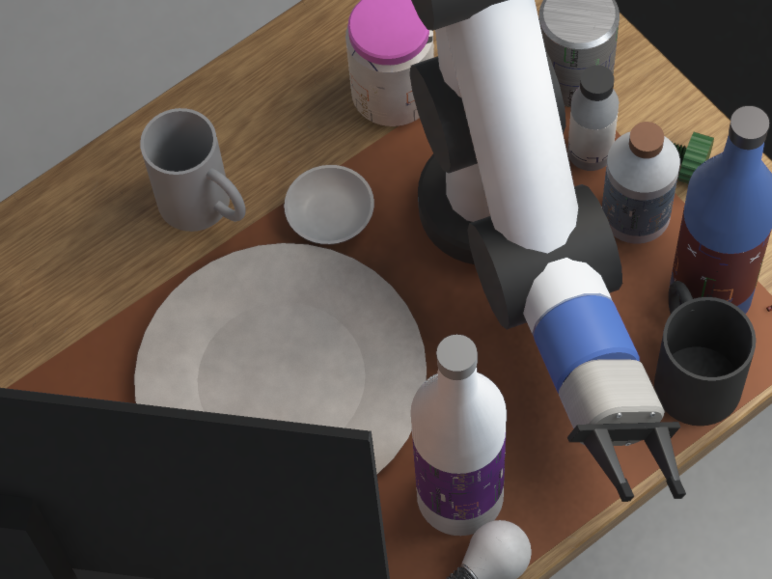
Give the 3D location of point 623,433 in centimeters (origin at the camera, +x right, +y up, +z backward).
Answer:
(19.4, -11.8, -166.4)

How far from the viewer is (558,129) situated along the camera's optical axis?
1.679 metres

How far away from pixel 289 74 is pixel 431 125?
0.963 ft

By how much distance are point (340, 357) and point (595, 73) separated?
1.126 feet

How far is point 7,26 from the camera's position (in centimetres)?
288.8

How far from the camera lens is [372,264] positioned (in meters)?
1.892

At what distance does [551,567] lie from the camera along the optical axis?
69.22 inches

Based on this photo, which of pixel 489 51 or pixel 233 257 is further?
pixel 233 257

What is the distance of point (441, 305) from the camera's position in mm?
1870

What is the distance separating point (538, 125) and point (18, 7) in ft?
4.697

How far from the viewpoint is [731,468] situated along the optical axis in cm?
255.0

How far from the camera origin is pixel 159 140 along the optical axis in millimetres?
1875

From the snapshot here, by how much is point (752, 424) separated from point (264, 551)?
3.847ft

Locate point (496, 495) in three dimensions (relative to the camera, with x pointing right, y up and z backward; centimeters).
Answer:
(9.4, -17.4, -172.7)

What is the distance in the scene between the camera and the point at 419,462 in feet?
5.467

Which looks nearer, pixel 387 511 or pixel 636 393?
pixel 636 393

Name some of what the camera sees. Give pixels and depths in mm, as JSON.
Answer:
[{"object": "bottle", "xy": [592, 119], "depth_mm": 1844}]
